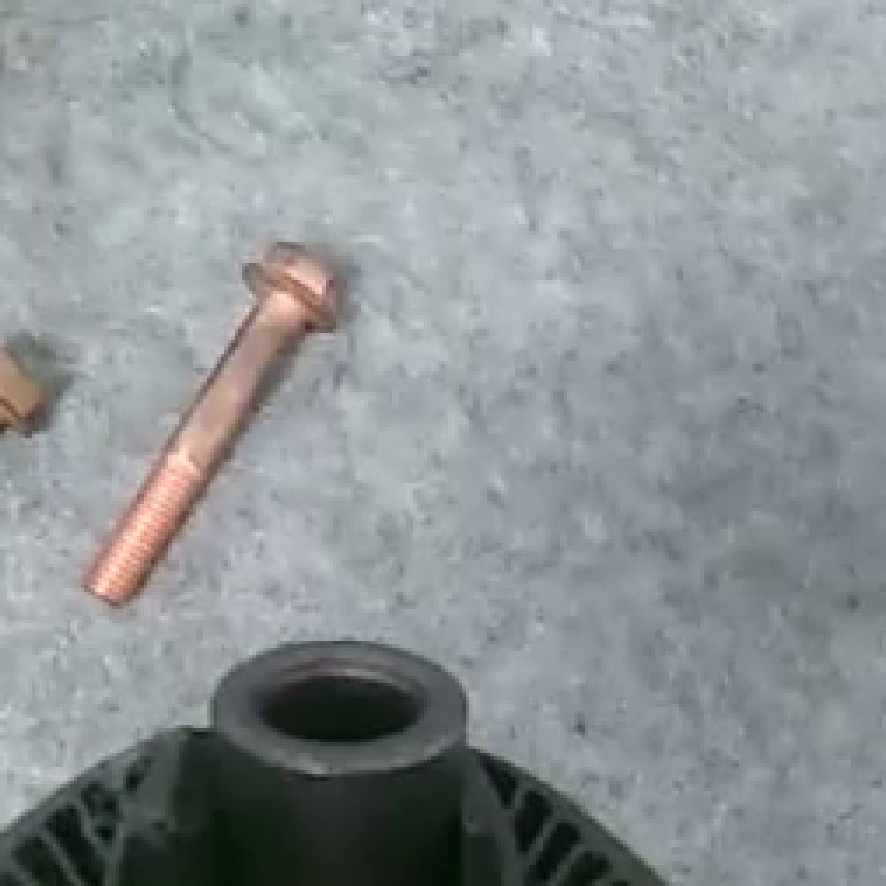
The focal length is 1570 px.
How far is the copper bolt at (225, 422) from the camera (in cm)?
29.3
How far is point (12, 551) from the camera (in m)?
0.295
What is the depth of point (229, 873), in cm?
11.3
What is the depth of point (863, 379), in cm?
30.9
